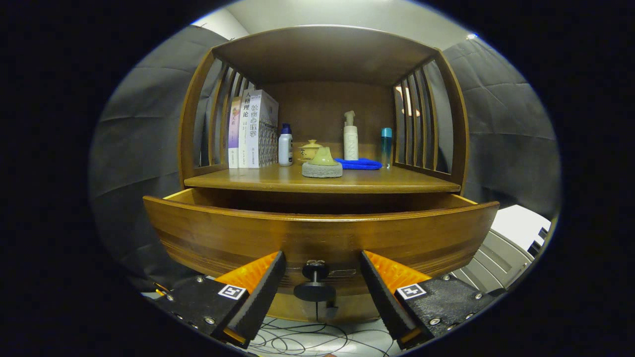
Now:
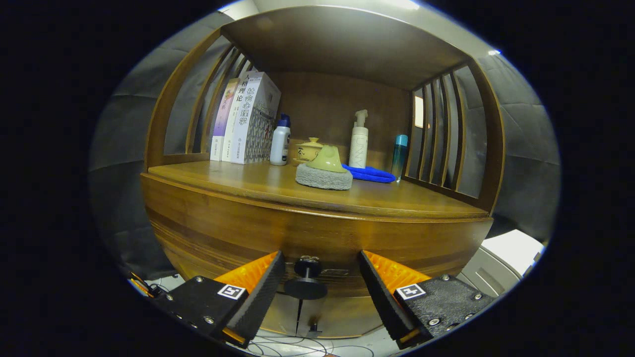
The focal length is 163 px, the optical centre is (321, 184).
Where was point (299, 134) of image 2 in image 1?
[300, 138]
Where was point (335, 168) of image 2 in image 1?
[329, 162]
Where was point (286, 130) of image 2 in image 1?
[289, 136]
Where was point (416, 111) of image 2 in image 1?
[398, 104]
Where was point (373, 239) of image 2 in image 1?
moved
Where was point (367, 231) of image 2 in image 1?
moved
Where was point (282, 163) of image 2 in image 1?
[289, 163]
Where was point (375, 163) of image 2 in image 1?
[368, 154]
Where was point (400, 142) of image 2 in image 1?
[385, 134]
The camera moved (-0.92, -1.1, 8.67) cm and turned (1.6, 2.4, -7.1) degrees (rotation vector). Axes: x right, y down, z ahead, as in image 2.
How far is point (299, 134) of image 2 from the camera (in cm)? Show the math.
In image 1: (300, 138)
Lens distortion: too large to triangulate
Depth ≈ 46.4 cm
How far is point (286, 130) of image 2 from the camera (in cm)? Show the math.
In image 1: (289, 136)
Lens distortion: too large to triangulate
Depth ≈ 35.1 cm
